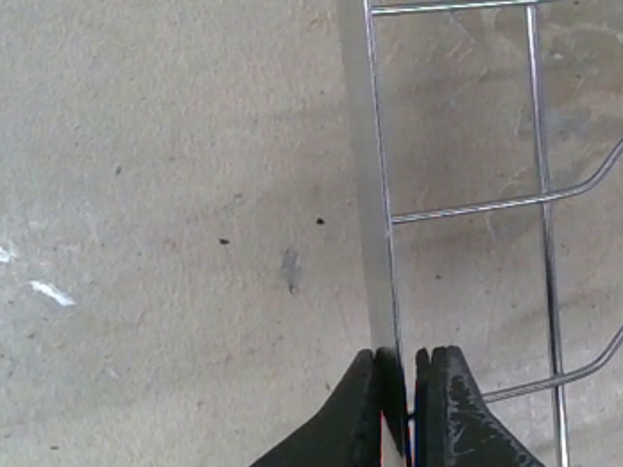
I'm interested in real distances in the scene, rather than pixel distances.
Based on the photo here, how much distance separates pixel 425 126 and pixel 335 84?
0.025 metres

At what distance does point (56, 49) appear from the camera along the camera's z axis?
181 mm

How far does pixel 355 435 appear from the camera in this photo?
101 mm

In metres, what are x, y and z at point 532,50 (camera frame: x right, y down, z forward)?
(0.058, -0.048, 0.194)

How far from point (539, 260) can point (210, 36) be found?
0.329 ft

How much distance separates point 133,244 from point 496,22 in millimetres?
104

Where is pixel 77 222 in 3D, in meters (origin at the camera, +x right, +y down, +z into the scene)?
(-0.051, -0.002, 0.185)

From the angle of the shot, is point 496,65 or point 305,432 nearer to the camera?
point 305,432

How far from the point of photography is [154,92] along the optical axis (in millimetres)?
184

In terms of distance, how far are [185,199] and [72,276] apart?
3.0 centimetres

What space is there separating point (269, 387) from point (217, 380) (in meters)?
0.013

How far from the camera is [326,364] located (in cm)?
19.6

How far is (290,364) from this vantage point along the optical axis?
0.640ft

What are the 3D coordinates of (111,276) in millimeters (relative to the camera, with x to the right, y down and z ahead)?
(-44, 10, 188)

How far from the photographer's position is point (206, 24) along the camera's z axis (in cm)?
18.4

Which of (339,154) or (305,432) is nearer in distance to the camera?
(305,432)

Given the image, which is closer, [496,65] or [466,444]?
[466,444]

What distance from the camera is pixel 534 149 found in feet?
0.648

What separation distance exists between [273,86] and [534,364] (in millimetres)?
100

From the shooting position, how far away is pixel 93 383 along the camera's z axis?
190 millimetres

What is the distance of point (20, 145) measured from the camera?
0.182 metres
